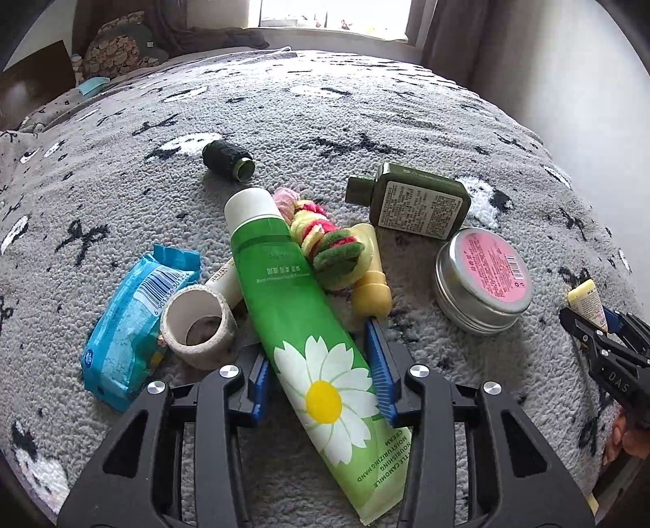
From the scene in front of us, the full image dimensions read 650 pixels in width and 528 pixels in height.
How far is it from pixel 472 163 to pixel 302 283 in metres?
0.266

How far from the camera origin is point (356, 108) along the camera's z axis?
304mm

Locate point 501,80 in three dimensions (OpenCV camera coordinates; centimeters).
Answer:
(111.1, -114.3, 96.2)

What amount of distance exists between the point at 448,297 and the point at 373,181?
84 mm

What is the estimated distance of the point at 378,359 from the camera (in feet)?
0.302

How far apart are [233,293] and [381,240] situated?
9.7cm

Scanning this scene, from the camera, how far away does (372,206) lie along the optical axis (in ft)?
0.515

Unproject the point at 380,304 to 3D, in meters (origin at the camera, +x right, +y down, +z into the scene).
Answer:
(0.027, 0.021, 0.119)

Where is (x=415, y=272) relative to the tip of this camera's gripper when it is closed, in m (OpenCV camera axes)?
(0.055, -0.028, 0.017)

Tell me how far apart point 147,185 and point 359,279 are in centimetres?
20.7

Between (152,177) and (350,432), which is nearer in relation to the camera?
(350,432)

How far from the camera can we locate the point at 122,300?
94mm

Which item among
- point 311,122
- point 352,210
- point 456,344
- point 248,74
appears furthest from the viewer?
point 248,74

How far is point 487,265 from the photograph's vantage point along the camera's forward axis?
122 millimetres

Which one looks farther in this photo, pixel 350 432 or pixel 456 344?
pixel 456 344

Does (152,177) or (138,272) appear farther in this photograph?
(152,177)

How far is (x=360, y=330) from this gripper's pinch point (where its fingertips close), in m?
0.019

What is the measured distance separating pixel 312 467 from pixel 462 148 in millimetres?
360

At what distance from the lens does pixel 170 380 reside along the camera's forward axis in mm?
93

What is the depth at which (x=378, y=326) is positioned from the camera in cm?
11.1

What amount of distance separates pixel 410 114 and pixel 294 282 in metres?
0.359

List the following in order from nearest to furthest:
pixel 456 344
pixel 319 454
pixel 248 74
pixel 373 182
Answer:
pixel 319 454, pixel 456 344, pixel 373 182, pixel 248 74

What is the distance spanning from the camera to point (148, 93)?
0.381 meters

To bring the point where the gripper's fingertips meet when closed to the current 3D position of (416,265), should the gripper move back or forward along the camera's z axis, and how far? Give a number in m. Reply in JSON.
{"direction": "forward", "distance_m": 0.020}

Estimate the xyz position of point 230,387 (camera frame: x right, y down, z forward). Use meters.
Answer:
(-0.032, 0.042, 0.071)

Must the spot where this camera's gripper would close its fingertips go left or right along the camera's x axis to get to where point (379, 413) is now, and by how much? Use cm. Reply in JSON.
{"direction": "right", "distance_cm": 2.2}

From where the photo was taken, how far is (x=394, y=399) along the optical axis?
7.1 centimetres
